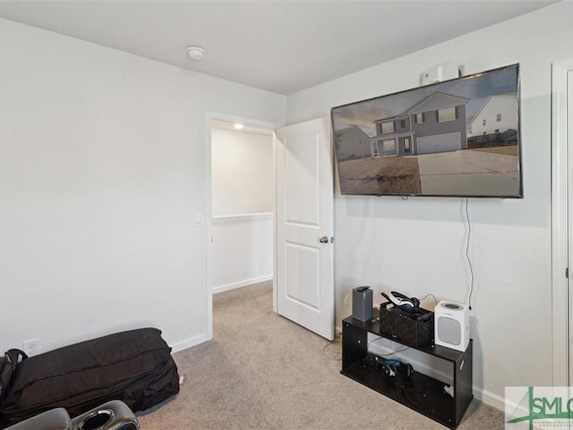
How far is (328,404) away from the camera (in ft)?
6.58

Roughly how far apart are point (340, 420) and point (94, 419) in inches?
50.8

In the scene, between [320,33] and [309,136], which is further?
[309,136]

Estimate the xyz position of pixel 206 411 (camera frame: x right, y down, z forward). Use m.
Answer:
(-0.49, 1.19, 1.94)

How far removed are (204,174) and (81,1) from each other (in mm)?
1391

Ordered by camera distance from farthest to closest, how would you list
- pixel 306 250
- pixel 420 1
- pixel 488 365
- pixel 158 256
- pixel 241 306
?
1. pixel 241 306
2. pixel 306 250
3. pixel 158 256
4. pixel 488 365
5. pixel 420 1

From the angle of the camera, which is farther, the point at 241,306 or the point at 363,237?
the point at 241,306

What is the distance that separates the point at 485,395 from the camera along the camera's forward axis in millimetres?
2015

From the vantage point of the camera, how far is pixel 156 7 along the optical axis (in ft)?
5.75

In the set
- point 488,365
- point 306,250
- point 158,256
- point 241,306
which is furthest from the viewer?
point 241,306

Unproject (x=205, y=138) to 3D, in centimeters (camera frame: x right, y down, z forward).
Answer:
(-70, -67, 278)

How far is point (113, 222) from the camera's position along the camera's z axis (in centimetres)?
233

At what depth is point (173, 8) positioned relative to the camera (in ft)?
5.77

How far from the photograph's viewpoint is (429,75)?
7.17 feet

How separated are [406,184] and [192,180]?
5.59 feet

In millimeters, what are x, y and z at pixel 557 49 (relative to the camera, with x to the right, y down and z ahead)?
(1435, -876, 1694)

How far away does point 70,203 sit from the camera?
2145 mm

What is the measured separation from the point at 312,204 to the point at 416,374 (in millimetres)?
1564

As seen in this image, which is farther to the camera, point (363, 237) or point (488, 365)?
point (363, 237)

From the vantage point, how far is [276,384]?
2.21 meters

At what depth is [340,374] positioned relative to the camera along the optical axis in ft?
7.65

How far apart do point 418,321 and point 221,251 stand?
9.31ft

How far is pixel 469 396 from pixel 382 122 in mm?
1852
